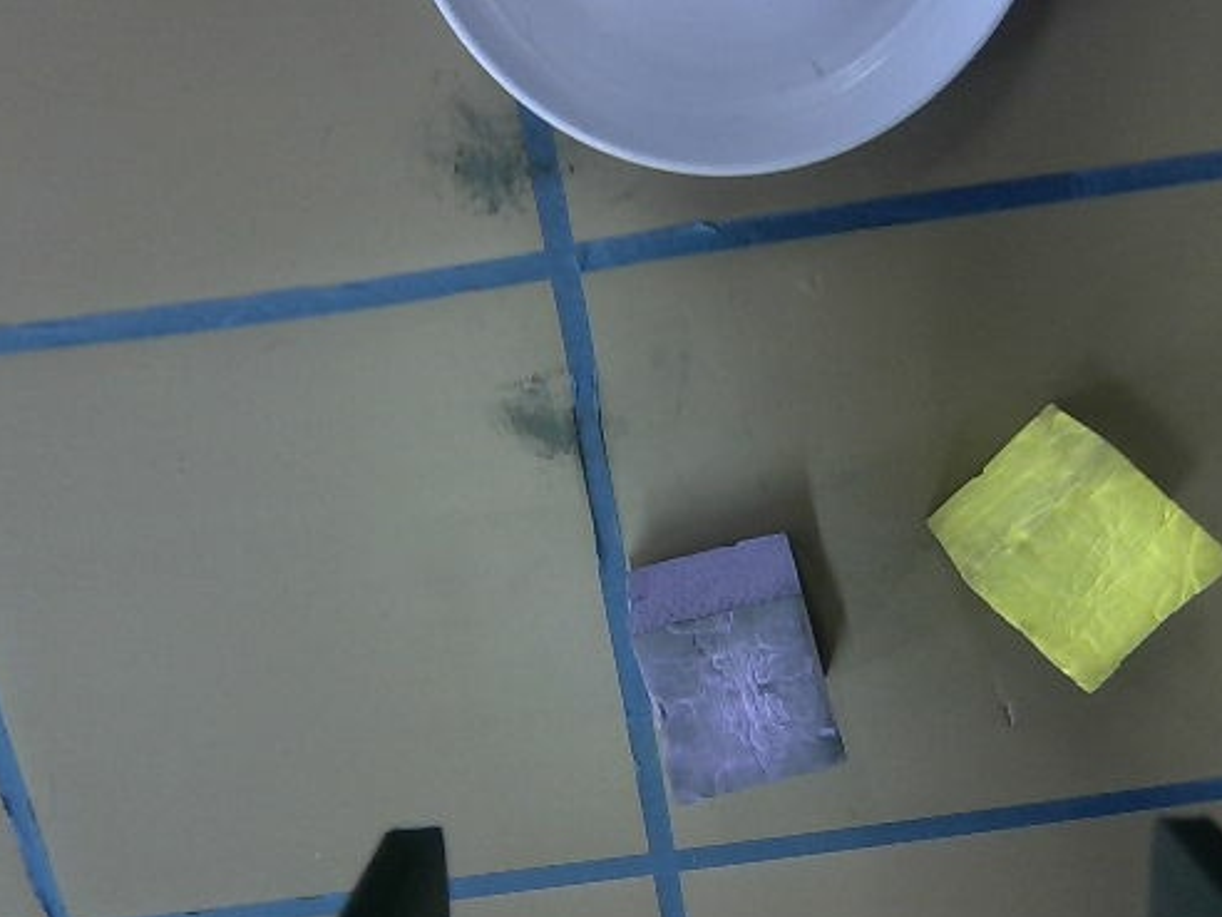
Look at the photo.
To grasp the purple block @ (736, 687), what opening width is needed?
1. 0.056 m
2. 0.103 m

1

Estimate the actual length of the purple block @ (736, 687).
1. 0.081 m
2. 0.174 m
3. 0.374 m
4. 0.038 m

1

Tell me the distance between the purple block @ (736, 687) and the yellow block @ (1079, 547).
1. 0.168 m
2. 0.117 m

2

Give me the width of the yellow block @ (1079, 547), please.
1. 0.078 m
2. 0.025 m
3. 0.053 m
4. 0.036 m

1

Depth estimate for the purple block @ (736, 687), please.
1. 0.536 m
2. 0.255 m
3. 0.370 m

3

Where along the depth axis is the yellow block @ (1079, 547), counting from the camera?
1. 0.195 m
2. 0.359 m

2

